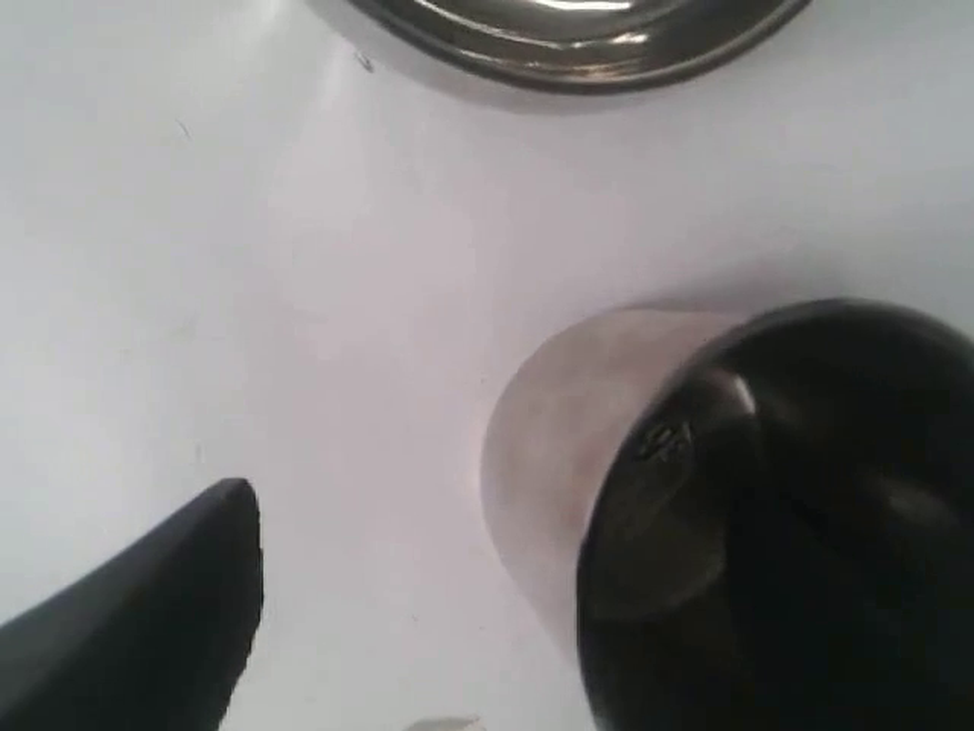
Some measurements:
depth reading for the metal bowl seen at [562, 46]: 0.18 m
